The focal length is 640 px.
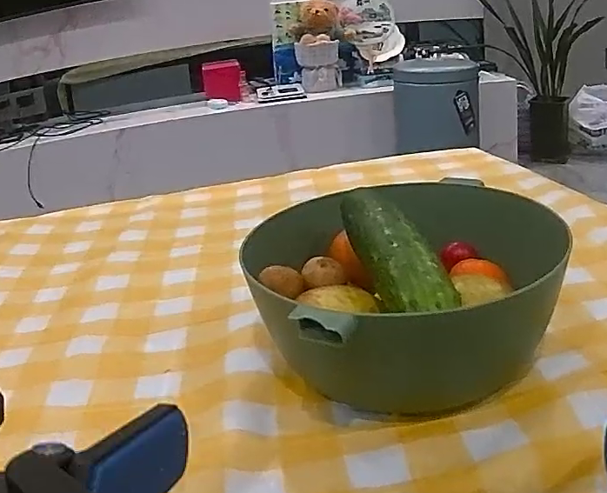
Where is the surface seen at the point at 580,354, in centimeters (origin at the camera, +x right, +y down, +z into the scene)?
(16.8, 6.7, 37.2)

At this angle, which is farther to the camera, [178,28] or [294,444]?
[178,28]

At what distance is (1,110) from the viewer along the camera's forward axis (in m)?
2.036

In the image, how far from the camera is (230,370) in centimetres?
40.5

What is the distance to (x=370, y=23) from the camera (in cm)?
208.4

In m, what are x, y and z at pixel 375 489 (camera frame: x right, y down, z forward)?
(0.033, 0.119, 0.302)

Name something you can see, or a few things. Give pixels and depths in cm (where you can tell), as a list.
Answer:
- small red fruit [458,252]
- green bowl [478,333]: 30.5 cm
- yellow fruit [336,300]
- long cucumber [400,255]: 35.0 cm
- yellow checked tablecloth [61,298]: 55.8 cm

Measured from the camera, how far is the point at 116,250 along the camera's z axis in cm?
64.6

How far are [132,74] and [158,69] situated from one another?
9.0 cm

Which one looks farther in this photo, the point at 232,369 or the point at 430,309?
the point at 232,369

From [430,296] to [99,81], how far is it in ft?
6.600

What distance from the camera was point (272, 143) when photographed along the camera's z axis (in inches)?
77.84

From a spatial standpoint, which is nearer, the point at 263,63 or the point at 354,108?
the point at 354,108

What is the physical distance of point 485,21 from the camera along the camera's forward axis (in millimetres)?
2191

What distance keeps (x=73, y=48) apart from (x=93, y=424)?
1.925 meters

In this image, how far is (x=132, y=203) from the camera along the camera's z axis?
80.0cm

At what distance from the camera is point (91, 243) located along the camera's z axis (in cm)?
67.0

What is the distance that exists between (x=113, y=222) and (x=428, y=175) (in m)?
0.375
